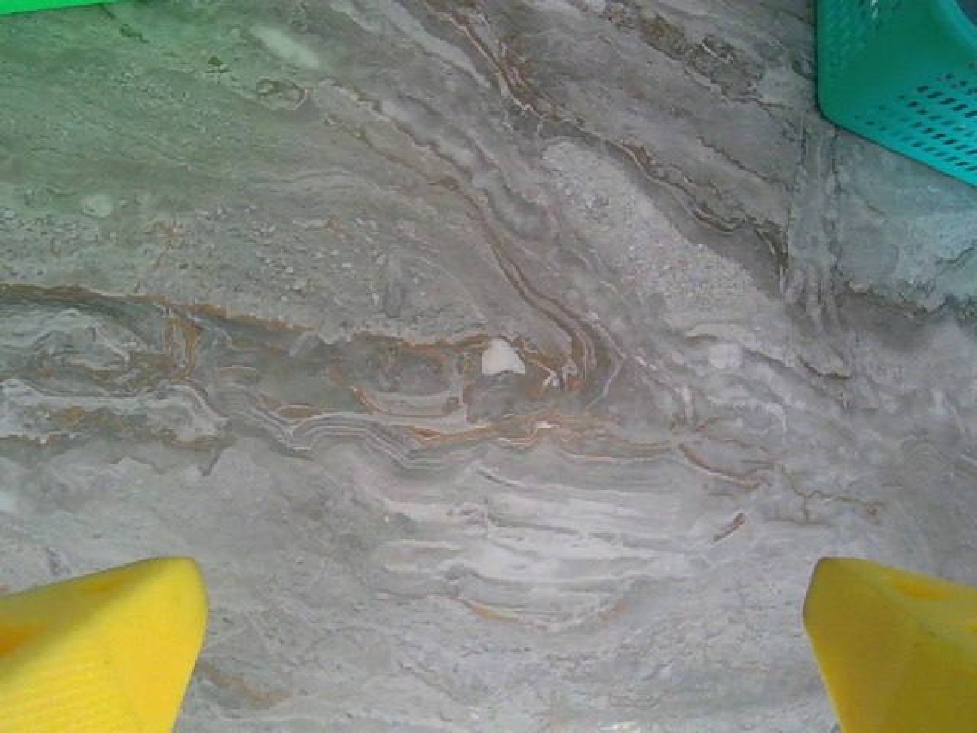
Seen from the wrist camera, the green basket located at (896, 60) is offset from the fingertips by 0.22 m to the right.
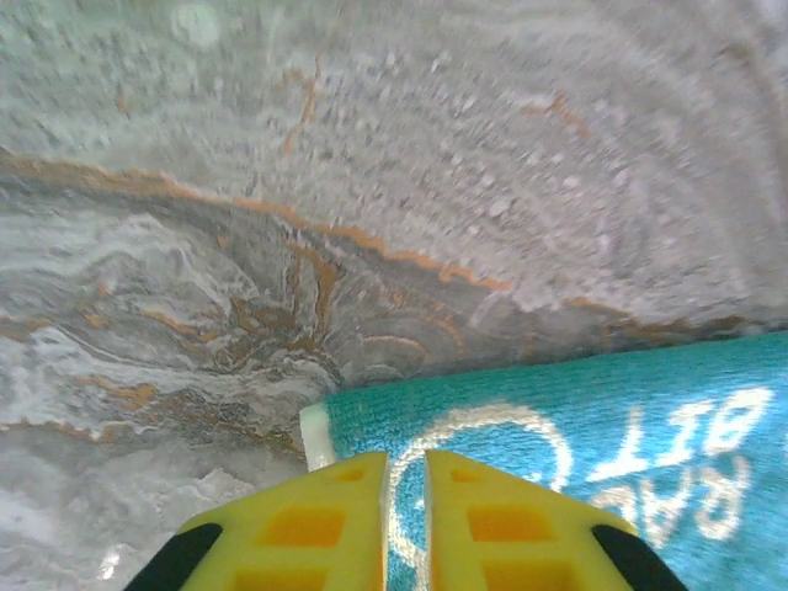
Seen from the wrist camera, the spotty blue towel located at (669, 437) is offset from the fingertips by 0.07 m to the right.
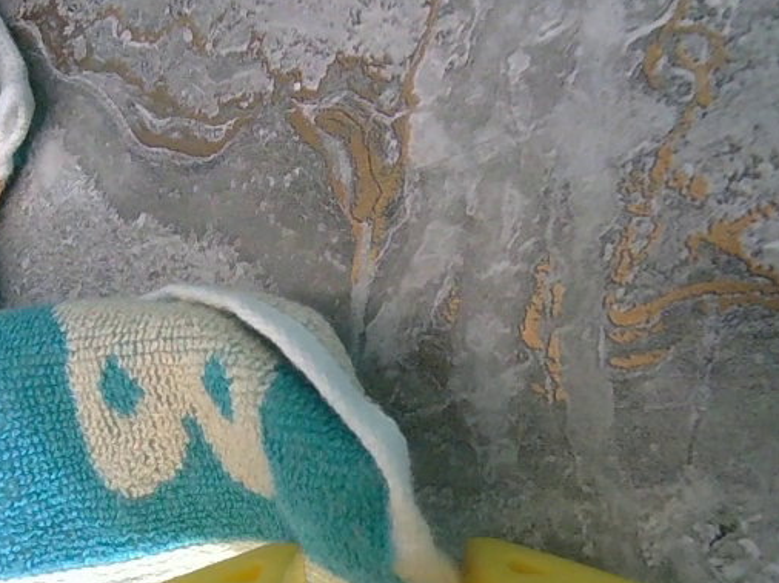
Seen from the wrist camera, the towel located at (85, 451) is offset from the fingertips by 0.05 m to the left.
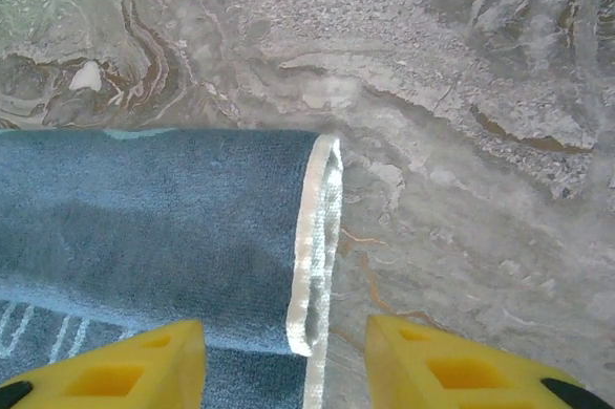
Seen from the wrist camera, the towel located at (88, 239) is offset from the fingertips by 0.08 m to the left.
